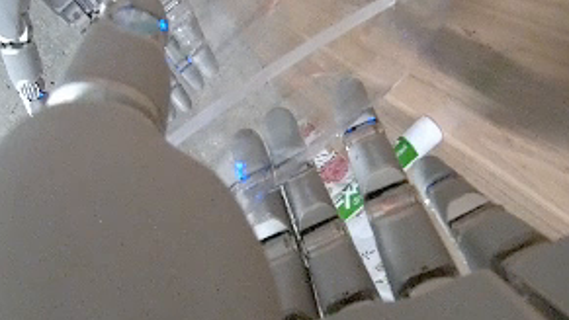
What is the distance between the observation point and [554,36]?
13.9 centimetres

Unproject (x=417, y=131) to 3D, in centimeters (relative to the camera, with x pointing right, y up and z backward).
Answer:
(8.1, 1.5, -27.5)

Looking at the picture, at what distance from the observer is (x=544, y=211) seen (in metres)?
0.23

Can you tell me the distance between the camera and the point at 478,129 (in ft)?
0.74

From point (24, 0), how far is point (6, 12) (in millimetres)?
13

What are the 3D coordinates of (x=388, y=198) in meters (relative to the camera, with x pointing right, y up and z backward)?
(0.030, -0.011, -0.130)

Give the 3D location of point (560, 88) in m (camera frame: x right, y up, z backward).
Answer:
(0.091, 0.021, -0.152)

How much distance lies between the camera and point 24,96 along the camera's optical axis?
0.32 meters

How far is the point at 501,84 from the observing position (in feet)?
0.60

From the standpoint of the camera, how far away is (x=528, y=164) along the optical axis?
0.21 m

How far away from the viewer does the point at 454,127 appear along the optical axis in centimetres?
25.1

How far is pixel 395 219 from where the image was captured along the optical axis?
123 millimetres

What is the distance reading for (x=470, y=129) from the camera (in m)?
0.24
